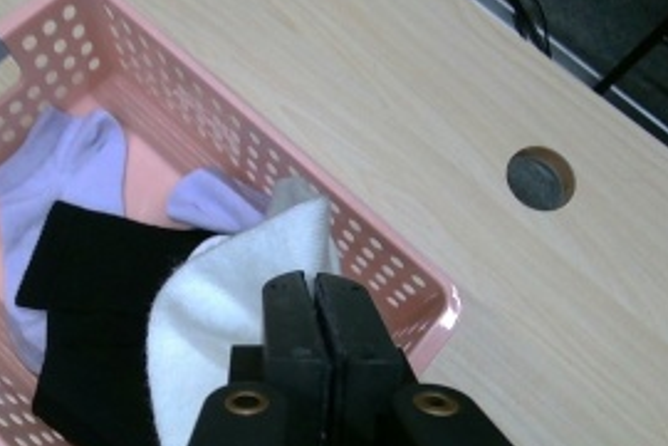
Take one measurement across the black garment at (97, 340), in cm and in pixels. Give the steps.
True span ≈ 14.1 cm
Edge pixels: (74, 442), (126, 221)
Apparent span = √((126 − 74)² + (442 − 221)²) = 227 px
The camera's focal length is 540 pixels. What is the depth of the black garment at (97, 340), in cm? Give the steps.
Depth = focal length × true span ÷ apparent span = 540 × 14.1 ÷ 227 = 33.5 cm
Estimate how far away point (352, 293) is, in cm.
10.4
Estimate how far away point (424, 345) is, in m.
0.264
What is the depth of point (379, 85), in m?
0.390
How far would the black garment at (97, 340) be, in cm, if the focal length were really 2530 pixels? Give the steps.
Depth = focal length × true span ÷ apparent span = 2530 × 14.1 ÷ 227 = 157.1 cm
